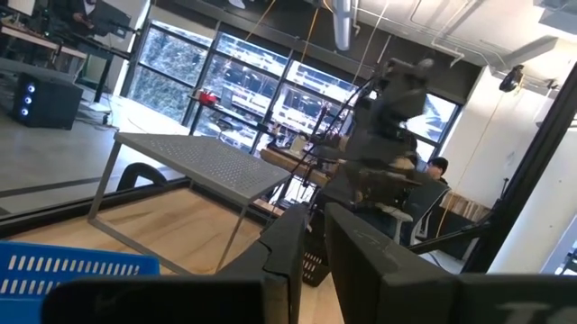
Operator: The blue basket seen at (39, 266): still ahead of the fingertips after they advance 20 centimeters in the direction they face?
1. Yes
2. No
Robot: 2.
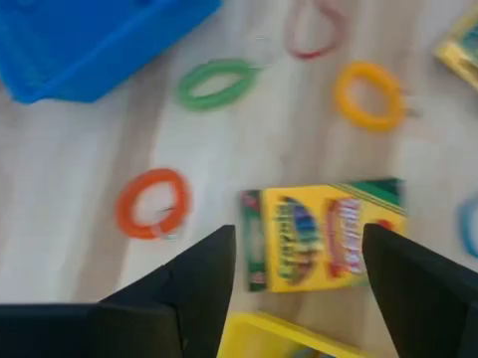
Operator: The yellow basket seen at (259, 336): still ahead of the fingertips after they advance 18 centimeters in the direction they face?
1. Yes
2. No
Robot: 2.
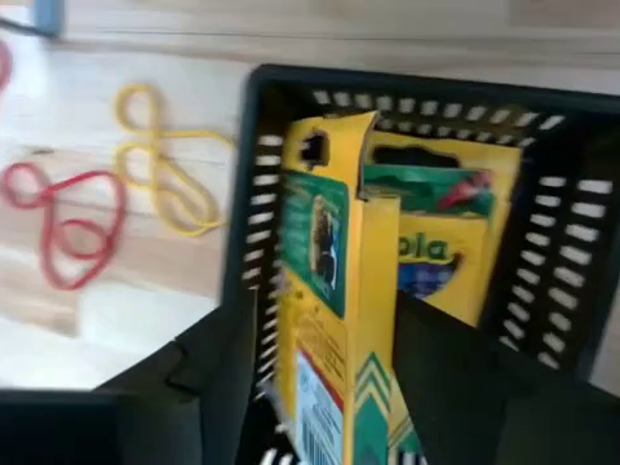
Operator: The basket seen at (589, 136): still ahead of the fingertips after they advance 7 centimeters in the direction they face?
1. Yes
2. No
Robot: 2.
